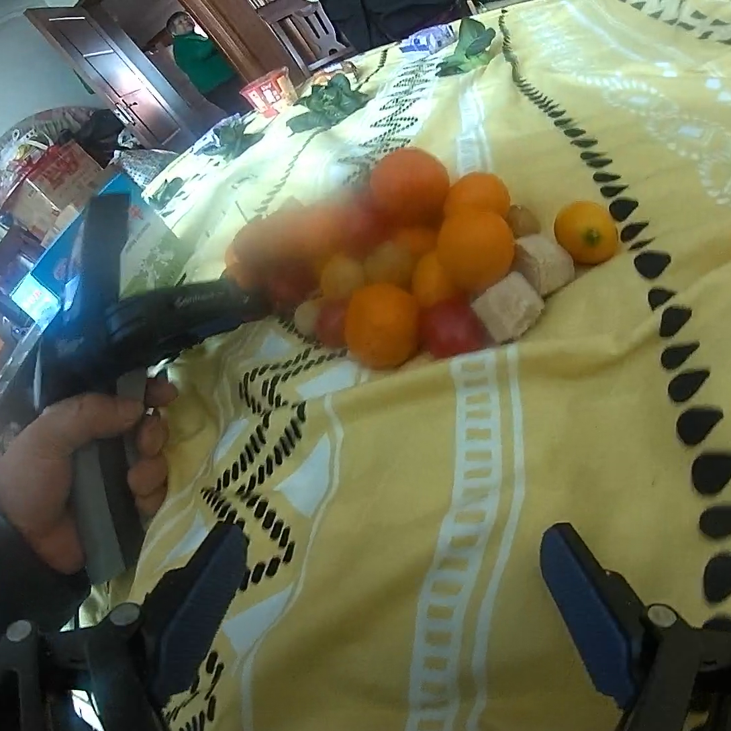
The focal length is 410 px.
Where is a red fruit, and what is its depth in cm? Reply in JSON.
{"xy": [451, 329], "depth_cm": 17.9}
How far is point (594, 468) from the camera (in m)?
0.128
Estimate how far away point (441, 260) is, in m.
0.185
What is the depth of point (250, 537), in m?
0.172
